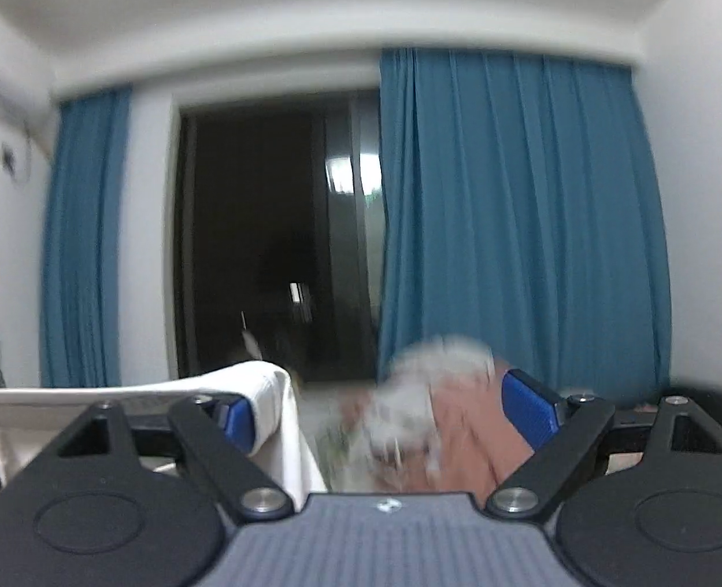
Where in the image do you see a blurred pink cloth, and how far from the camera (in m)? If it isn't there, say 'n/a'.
(465, 425), 1.26 m
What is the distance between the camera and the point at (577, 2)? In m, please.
1.56 m
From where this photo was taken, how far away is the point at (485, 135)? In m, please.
1.82 m
